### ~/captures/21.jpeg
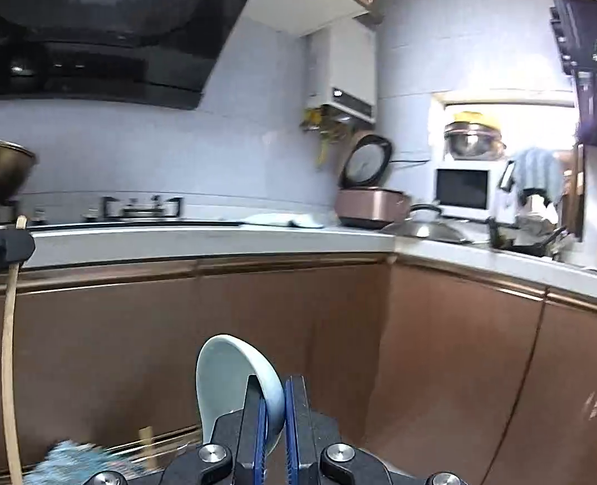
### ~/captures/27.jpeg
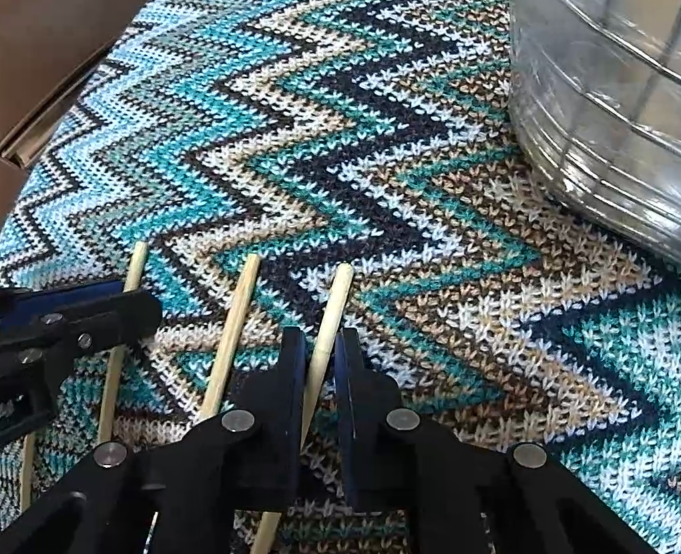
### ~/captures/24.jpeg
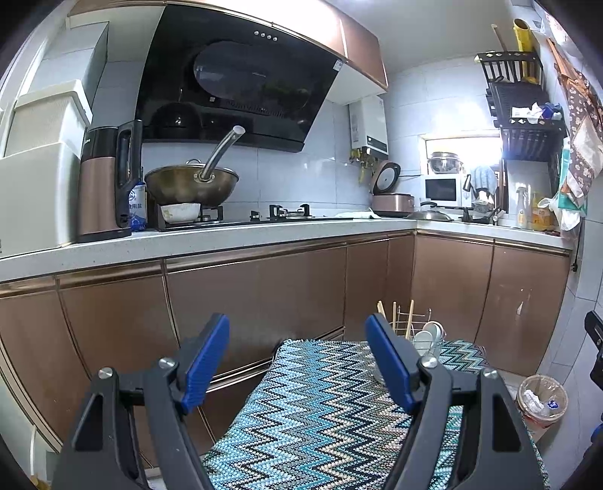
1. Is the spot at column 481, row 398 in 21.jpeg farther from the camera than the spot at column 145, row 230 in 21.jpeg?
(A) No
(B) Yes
(B)
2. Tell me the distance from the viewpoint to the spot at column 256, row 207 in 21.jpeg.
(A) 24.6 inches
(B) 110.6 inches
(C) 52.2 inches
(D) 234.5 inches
(C)
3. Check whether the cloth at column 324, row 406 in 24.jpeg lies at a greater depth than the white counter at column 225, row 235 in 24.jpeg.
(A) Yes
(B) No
(B)
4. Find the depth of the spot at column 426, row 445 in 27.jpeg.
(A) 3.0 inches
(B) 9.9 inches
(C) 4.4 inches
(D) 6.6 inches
(A)
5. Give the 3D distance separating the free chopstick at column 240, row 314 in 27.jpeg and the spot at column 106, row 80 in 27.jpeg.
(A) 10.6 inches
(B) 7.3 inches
(B)
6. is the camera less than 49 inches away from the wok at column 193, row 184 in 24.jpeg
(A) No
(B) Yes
(B)
